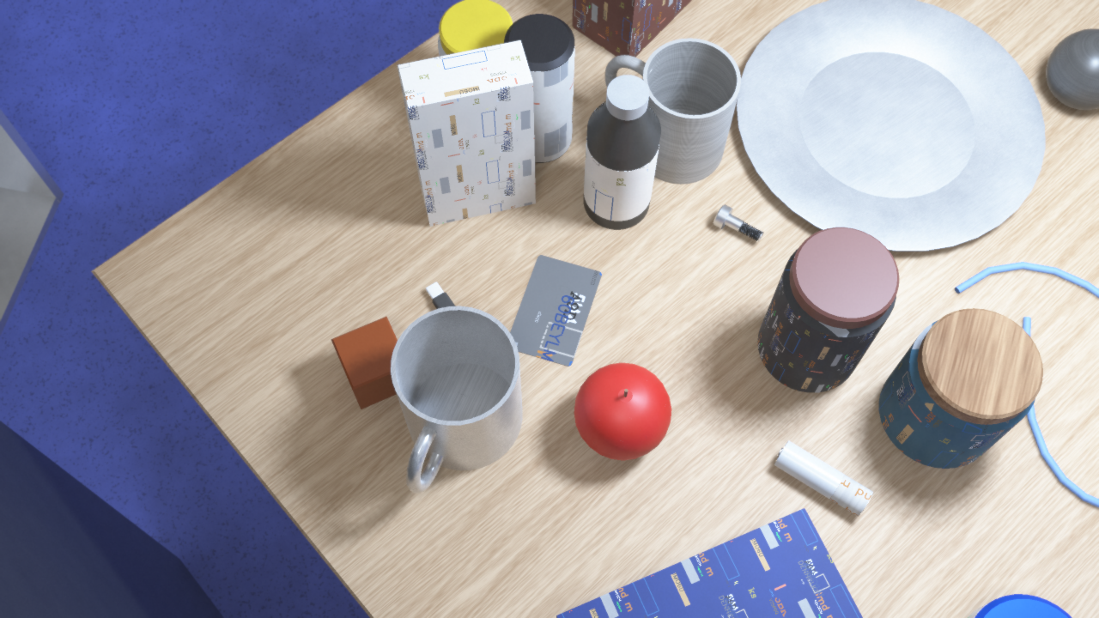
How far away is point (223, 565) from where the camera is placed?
1.479 m

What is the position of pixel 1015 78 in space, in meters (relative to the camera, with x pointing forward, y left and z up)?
(0.984, -0.400, 0.198)

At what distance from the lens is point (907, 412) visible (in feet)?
2.650

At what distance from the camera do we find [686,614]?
787 millimetres

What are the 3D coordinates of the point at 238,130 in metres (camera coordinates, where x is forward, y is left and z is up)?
(1.762, 0.478, 0.275)

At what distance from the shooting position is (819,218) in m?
0.925

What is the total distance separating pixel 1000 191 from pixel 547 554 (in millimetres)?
474

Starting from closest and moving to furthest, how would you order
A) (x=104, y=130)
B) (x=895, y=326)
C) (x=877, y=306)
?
(x=877, y=306)
(x=895, y=326)
(x=104, y=130)

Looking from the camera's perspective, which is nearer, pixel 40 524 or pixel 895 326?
pixel 40 524

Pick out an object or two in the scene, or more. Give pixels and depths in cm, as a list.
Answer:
- bolt (736, 223): 92.3 cm
- jar (828, 309): 76.0 cm

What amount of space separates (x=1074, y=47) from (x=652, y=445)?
1.612 ft

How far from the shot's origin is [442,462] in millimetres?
839

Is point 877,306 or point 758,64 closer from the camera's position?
point 877,306

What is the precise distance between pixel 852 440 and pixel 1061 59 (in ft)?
1.226

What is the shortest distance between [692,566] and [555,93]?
0.365 m

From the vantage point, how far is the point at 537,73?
846 mm

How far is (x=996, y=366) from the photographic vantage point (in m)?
0.770

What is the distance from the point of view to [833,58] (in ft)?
3.289
